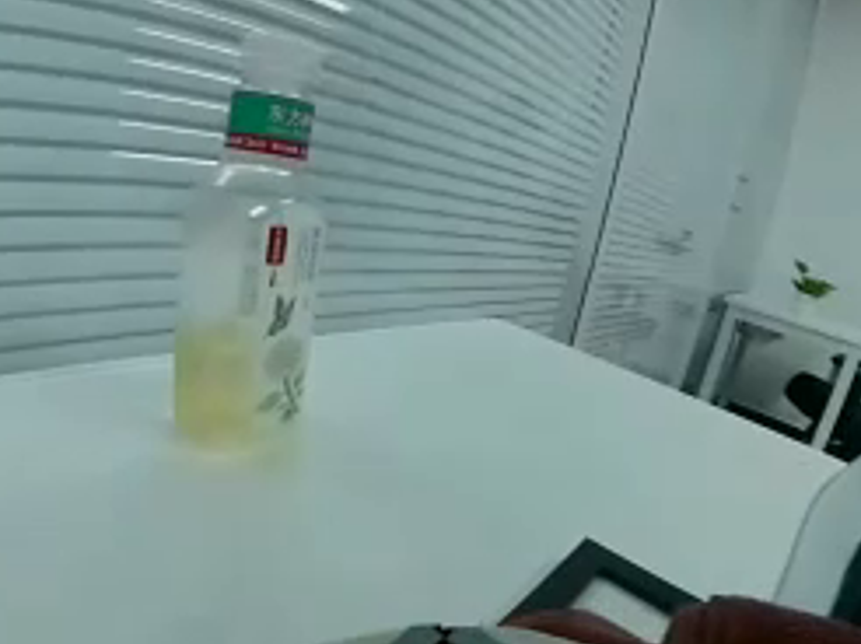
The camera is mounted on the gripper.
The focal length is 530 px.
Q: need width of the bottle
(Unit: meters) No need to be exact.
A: I'd say 0.06 meters.
